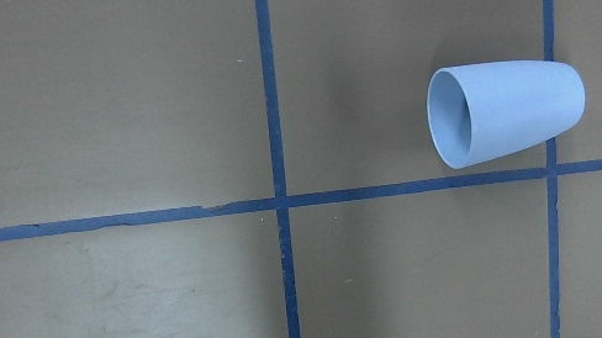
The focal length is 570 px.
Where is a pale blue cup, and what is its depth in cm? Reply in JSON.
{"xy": [491, 111], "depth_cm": 42.3}
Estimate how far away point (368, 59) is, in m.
0.47
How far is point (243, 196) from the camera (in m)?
0.45
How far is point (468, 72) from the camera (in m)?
0.43
